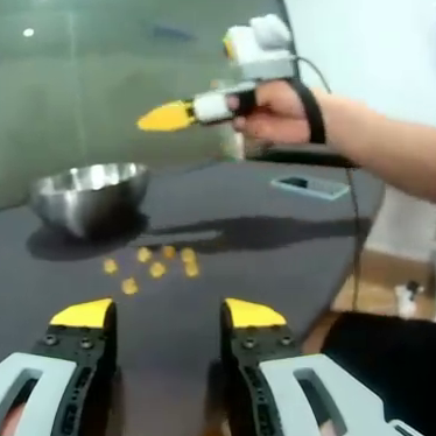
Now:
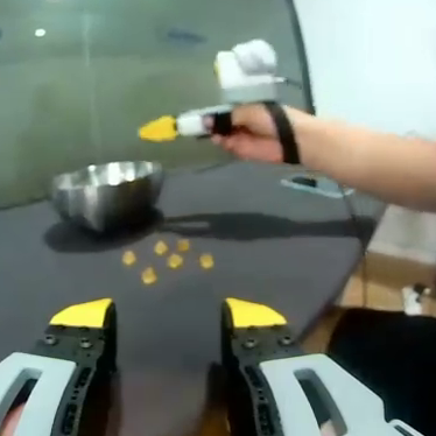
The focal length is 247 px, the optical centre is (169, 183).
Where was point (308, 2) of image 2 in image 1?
[299, 0]
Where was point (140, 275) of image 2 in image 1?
[121, 285]
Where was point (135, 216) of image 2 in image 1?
[119, 220]
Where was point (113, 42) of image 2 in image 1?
[100, 41]
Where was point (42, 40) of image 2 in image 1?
[30, 39]
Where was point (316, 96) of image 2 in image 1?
hidden
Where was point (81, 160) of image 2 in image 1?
[68, 161]
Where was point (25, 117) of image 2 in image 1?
[11, 118]
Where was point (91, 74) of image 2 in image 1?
[78, 73]
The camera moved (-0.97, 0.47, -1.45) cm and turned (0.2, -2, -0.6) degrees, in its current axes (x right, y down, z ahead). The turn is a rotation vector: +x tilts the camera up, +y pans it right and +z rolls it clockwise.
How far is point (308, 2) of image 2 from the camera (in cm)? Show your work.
Match in image 1: (299, 0)
Lens distortion: too large to triangulate
Depth by eye: about 109.0 cm
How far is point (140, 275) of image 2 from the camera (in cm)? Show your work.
Match in image 1: (121, 285)
Lens distortion: too large to triangulate
Depth by eye: about 25.0 cm
